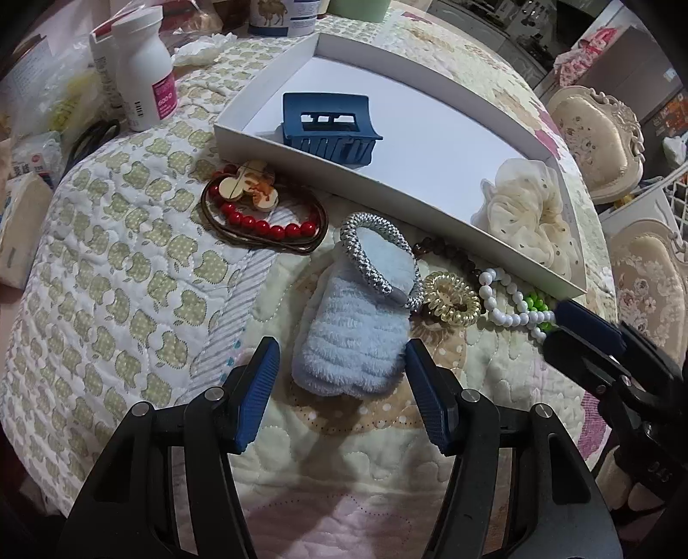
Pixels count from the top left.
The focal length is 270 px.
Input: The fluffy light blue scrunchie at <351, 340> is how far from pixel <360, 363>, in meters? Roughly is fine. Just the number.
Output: 0.01
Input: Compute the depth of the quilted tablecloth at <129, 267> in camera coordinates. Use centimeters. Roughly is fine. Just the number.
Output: 13
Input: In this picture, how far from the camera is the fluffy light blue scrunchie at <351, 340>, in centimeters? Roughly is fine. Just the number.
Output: 11
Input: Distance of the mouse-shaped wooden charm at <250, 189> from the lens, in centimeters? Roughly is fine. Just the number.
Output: 15
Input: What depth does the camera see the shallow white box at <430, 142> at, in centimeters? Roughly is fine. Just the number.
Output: 21
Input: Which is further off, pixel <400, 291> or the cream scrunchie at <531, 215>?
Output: cream scrunchie at <531, 215>
